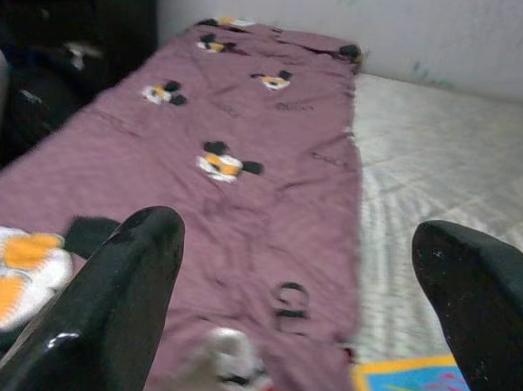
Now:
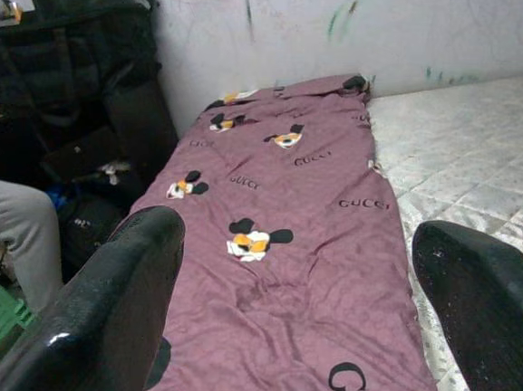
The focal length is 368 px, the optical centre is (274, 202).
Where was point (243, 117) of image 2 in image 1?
[234, 45]
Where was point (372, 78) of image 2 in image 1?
[366, 52]
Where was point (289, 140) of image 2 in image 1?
[275, 84]
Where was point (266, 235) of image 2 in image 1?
[239, 162]
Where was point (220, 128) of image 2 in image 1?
[208, 48]
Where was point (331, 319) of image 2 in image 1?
[286, 246]
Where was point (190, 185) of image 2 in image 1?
[168, 95]
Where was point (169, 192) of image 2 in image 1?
[144, 94]
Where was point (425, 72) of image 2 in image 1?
[414, 66]
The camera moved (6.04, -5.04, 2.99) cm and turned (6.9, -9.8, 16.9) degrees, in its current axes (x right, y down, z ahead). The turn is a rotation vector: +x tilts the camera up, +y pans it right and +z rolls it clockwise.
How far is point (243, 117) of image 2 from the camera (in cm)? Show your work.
In image 1: (234, 45)
Lens distortion: small
Without the rotation = (234, 45) rotated by (-6.9, 9.8, -16.9) degrees = (261, 104)
Disparity in x = 261 − 243 = 18 px
Pixels from centre = 261 − 274 = -13 px
Depth = (focal length × move right − pixels from centre × move ahead) ÷ disparity = (368 × 6.04 − (-13) × 2.99) ÷ 18 = (2222.72 − (-38.87)) ÷ 18 = 2261.59 ÷ 18 = 125.6 cm
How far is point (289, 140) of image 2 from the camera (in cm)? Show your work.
In image 1: (275, 84)
Lens distortion: small
Without the rotation = (275, 84) rotated by (-6.9, 9.8, -16.9) degrees = (309, 126)
Disparity in x = 309 − 289 = 20 px
Pixels from centre = 309 − 274 = 35 px
Depth = (focal length × move right − pixels from centre × move ahead) ÷ disparity = (368 × 6.04 − 35 × 2.99) ÷ 20 = (2222.72 − 104.65) ÷ 20 = 2118.07 ÷ 20 = 105.9 cm
